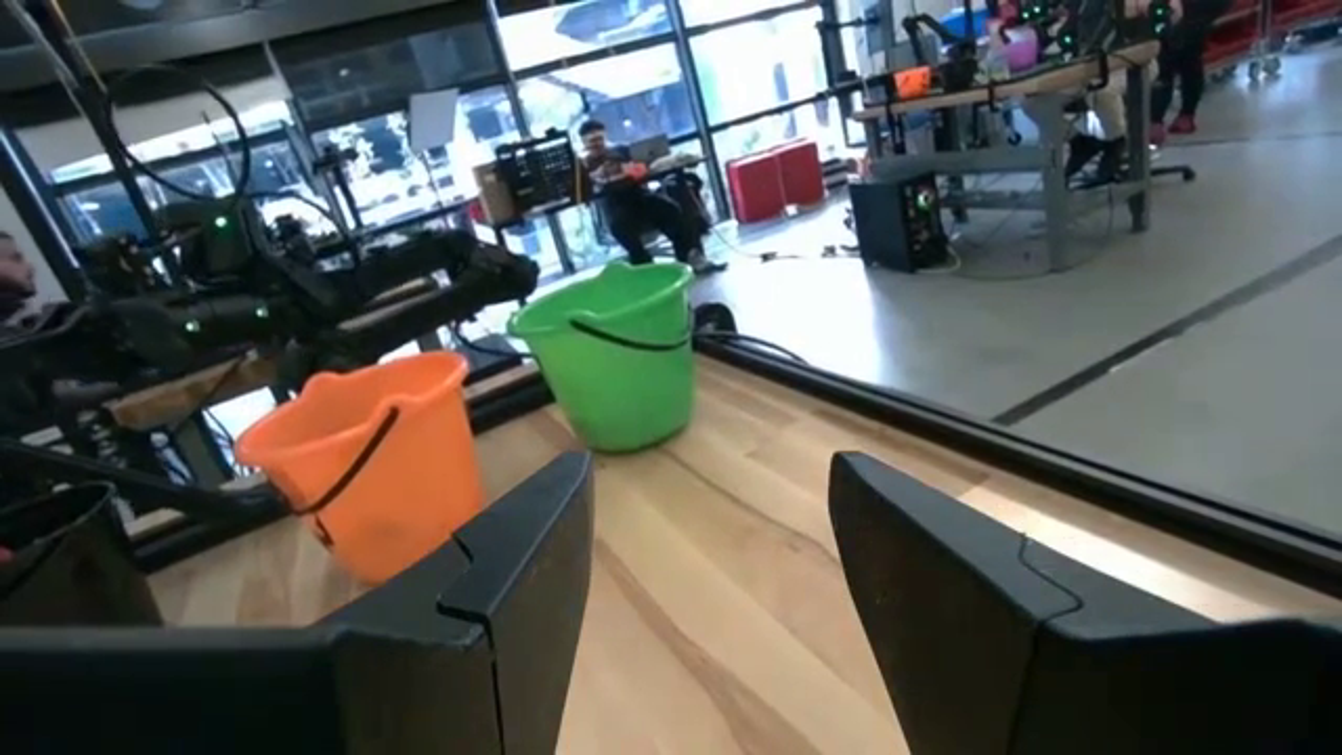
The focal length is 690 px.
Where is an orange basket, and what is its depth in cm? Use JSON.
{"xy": [361, 449], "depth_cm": 43.2}
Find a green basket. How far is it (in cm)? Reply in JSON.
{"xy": [602, 332], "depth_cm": 52.1}
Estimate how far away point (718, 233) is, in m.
5.297
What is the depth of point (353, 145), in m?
4.409
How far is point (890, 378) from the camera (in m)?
2.587
